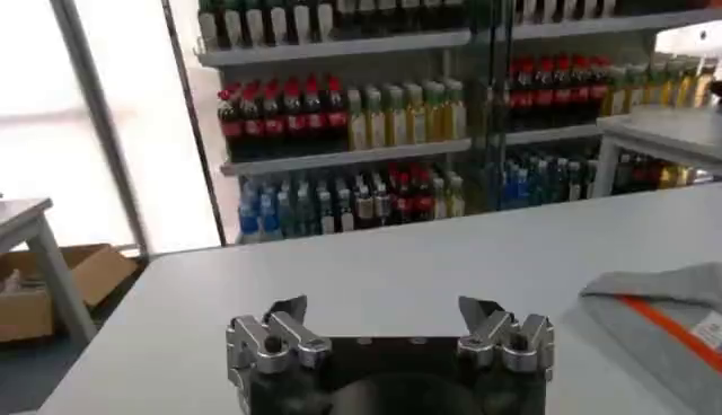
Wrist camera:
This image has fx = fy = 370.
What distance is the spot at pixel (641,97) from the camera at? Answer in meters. 1.393
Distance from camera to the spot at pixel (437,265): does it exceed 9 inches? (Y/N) Y
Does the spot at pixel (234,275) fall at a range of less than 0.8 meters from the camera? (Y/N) Y
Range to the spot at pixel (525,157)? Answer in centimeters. 153.0
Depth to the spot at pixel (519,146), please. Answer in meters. 1.606
